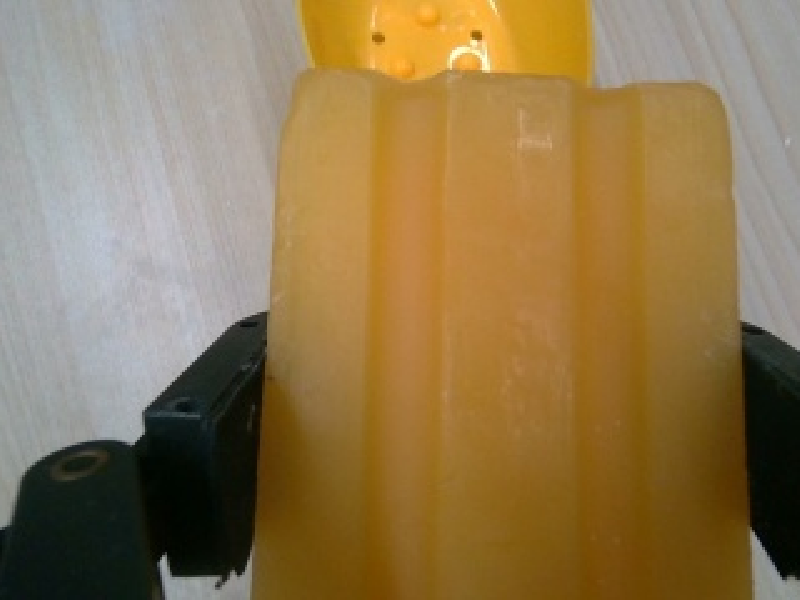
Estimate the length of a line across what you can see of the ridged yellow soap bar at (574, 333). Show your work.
True span ≈ 6.6 cm
Edges: (268, 333), (741, 333)
Span in the image = 741 - 268 = 473 px
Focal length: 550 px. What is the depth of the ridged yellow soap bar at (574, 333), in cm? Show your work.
Depth = focal length × true span / span in the image = 550 × 6.6 / 473 = 7.7 cm
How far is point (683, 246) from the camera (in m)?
0.08
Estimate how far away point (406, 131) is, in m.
0.08
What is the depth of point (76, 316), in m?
0.17
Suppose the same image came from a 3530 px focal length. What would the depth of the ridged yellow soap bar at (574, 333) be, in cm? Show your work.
Depth = focal length × true span / span in the image = 3530 × 6.6 / 473 = 49.3 cm
